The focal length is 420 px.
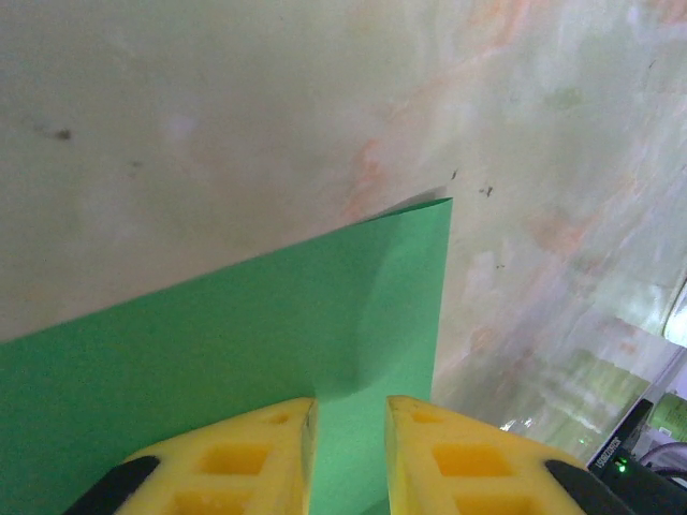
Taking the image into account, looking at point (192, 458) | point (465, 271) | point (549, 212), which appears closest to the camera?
point (192, 458)

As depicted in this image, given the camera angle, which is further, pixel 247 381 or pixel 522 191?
pixel 522 191

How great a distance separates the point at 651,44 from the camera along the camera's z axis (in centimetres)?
13.7

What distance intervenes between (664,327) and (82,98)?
1.488ft

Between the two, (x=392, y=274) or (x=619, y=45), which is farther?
(x=619, y=45)

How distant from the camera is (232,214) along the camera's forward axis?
6.4 cm

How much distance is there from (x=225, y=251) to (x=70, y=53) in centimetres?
3.1

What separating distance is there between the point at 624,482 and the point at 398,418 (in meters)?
0.42

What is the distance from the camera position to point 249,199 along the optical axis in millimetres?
65

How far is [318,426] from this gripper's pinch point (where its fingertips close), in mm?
11

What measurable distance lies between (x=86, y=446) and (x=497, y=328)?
0.12 m

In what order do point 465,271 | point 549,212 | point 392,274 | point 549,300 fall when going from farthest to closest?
point 549,300 → point 549,212 → point 465,271 → point 392,274

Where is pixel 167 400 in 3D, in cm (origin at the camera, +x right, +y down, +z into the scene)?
(-2.9, 2.3, 6.8)

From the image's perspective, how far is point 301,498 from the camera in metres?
0.08

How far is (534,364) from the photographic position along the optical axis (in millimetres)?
178

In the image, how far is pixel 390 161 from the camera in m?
0.08

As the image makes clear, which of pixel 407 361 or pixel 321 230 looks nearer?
pixel 321 230

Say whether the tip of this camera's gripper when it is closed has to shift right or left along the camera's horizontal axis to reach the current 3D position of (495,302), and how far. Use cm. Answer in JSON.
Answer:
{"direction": "right", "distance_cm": 4.7}

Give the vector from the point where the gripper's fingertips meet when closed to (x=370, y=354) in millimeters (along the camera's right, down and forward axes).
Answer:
(5, -7, 4)

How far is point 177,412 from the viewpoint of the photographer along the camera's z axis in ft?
0.23

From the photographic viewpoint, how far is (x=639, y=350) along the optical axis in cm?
33.1

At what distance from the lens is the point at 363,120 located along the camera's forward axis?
7.3cm

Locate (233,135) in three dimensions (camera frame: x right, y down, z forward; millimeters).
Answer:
(-16, -17, 59)

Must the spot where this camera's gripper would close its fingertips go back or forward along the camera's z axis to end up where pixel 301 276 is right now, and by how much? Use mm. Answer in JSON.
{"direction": "back", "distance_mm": 18}

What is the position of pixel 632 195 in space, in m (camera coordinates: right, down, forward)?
(0.125, -0.027, 0.181)

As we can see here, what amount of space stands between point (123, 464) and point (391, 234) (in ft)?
0.20

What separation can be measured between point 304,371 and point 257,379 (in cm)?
1.1
